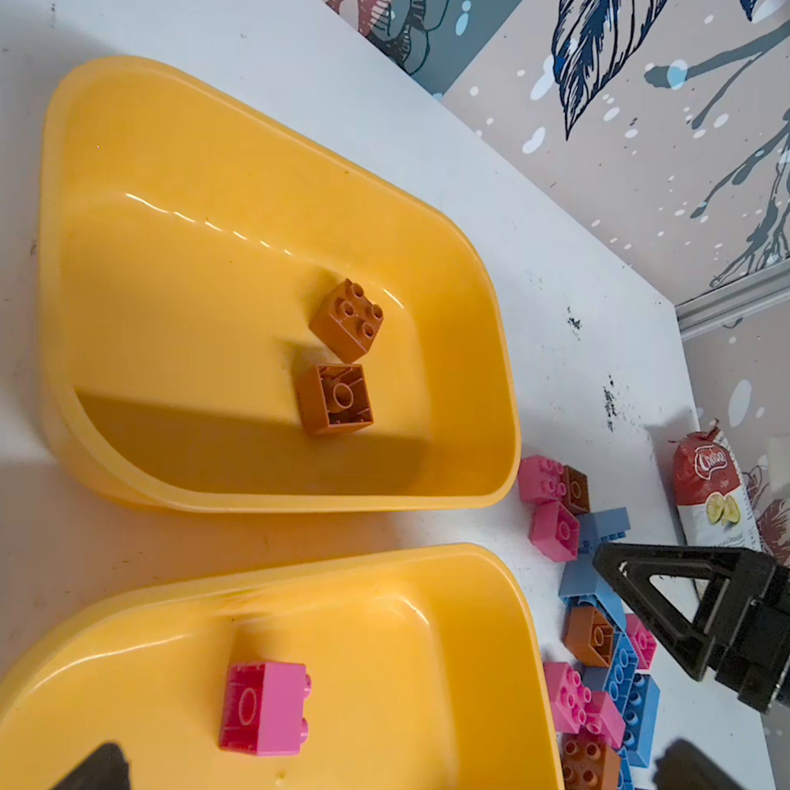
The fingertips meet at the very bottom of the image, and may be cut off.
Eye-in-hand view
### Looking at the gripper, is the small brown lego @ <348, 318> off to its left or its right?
left

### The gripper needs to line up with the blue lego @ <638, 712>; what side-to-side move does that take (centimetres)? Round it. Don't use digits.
right: nineteen centimetres

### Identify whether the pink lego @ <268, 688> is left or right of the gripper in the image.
left

